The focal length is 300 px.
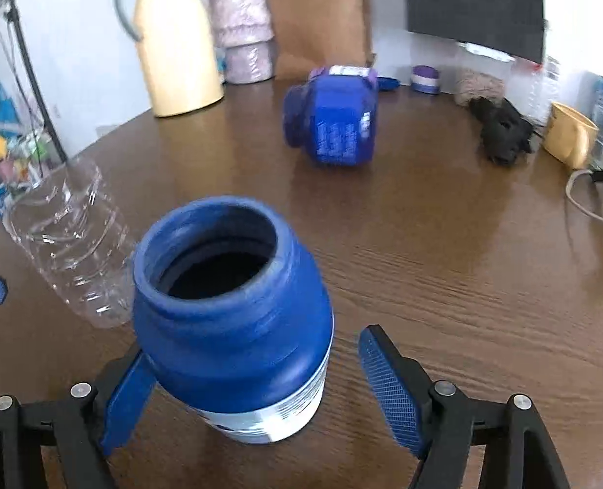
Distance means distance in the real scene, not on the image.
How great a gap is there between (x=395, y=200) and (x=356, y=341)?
13.6 cm

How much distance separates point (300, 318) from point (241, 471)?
3.65 inches

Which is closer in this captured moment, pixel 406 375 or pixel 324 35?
pixel 406 375

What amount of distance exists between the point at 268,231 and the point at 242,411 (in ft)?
0.162

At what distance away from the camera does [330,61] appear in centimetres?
51.3

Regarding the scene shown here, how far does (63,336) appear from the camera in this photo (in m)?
0.153

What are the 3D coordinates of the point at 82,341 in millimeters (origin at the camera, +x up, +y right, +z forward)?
(-65, -143, 152)

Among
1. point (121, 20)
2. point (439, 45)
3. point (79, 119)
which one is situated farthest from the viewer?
point (79, 119)

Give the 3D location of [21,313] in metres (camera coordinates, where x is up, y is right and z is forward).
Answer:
(-0.059, -0.231, 0.164)

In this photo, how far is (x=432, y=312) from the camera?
16.4 cm

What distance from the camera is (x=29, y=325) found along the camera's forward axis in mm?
156

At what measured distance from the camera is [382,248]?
204mm

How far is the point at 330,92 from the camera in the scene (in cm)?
23.1

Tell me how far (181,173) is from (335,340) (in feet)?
0.788

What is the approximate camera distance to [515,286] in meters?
0.171

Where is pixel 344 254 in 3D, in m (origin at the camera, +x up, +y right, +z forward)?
(-0.007, 0.029, 0.202)

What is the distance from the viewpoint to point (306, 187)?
26.3cm

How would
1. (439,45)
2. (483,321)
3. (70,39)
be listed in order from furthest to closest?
(70,39), (439,45), (483,321)

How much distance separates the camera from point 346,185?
0.863ft

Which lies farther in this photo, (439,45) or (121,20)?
(439,45)

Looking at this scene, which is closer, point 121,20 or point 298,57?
point 121,20

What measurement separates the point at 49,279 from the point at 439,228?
0.259 meters

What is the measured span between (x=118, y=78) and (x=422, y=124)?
1.030 m
